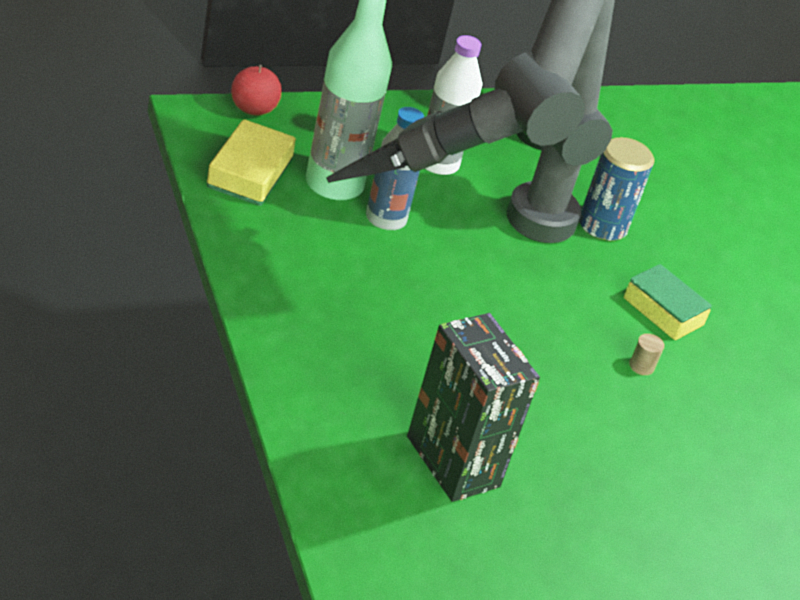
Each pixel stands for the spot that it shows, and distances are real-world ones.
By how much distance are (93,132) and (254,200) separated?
5.008 ft

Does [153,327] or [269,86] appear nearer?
[269,86]

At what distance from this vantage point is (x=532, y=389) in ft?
4.91

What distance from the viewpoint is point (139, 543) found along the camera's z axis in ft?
8.19

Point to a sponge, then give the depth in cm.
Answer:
(251,162), 187.2 cm

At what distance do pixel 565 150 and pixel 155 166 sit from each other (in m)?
1.60

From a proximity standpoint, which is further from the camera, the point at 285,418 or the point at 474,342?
the point at 285,418

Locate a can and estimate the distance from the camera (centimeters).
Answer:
(616,189), 189.5 centimeters

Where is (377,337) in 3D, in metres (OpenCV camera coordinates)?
(-0.026, 0.043, 1.733)

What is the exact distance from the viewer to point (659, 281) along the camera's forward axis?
6.091ft

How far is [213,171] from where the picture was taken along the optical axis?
1856 millimetres

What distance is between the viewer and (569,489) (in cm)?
161.4

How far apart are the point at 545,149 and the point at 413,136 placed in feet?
0.91

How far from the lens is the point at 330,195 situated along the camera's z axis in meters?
1.91

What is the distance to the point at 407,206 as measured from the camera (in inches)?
73.66

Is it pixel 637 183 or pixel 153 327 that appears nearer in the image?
pixel 637 183

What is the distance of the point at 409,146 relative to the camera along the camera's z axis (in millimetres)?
1650

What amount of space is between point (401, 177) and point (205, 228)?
0.24 metres

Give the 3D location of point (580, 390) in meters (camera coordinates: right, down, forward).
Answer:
(0.207, 0.104, 1.733)
